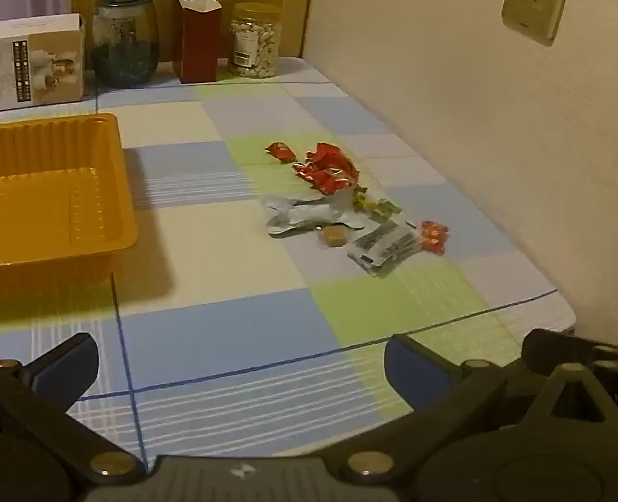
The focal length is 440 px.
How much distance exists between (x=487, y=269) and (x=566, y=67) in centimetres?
25.5

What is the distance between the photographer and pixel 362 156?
639 mm

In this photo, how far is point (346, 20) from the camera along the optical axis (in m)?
0.776

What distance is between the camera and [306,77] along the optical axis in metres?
0.855

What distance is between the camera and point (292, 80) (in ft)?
2.722

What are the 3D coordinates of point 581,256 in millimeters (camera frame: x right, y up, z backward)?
(323, -11, -444)

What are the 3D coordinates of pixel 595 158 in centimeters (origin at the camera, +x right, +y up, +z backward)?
(32.4, 9.5, -40.6)

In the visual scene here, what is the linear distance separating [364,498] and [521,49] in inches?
21.89

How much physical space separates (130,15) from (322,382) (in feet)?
2.151

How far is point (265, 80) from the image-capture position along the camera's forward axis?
81.0 centimetres

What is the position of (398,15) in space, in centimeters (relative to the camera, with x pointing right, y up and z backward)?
(16.1, 38.3, -64.2)

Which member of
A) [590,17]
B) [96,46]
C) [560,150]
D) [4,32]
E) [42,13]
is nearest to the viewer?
[590,17]

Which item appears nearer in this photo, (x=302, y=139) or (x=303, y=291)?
(x=303, y=291)

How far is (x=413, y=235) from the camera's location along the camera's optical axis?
47.5 centimetres

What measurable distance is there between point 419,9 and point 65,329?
2.118 feet

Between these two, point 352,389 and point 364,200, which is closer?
point 352,389

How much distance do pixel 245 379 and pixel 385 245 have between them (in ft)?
0.666

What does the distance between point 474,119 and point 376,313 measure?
32.9cm

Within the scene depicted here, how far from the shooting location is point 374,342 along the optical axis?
37.8 centimetres

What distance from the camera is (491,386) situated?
8.8 centimetres

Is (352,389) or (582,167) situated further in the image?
(582,167)

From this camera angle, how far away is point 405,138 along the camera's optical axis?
703mm

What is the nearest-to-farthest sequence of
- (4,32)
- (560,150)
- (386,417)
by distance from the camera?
(386,417) < (560,150) < (4,32)
